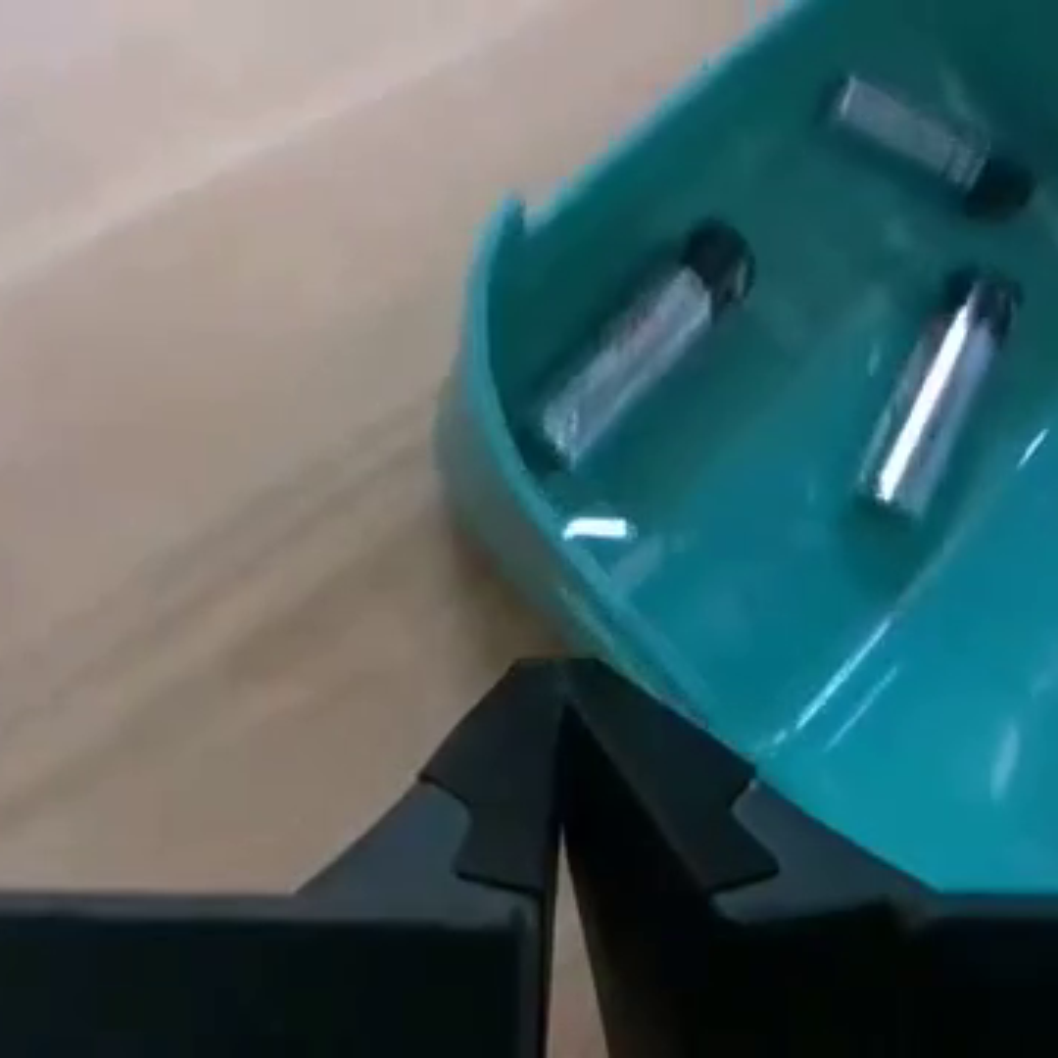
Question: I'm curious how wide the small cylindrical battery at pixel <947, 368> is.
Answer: 0.6 inches

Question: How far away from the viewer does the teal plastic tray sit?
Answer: 6.3 inches

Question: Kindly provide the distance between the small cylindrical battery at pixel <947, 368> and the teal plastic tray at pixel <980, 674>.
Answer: 2.2 inches

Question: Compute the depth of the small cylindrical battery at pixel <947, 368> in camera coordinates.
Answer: 7.0 inches

